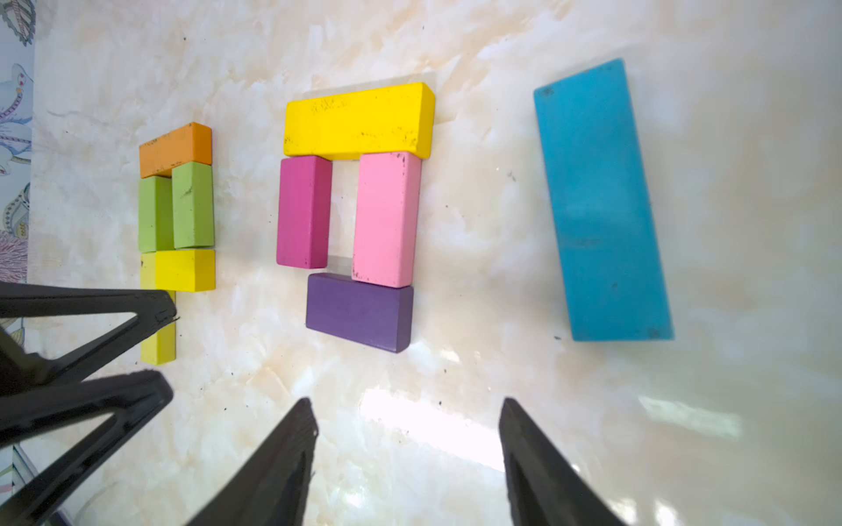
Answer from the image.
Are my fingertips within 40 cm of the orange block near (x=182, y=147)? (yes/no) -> Yes
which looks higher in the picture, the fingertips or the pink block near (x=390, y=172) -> The pink block near (x=390, y=172) is higher in the picture.
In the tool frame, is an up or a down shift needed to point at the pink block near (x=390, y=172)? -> In the gripper frame, pointing straight at the pink block near (x=390, y=172) requires the gripper to move up.
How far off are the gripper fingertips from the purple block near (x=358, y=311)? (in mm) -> Around 66 mm to the purple block near (x=358, y=311).
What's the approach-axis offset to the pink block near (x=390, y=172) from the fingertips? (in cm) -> About 8.1 cm.
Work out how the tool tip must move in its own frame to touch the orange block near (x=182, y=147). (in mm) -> You'd move 182 mm left, 55 mm up and 177 mm forward.
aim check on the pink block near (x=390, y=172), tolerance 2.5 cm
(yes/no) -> No
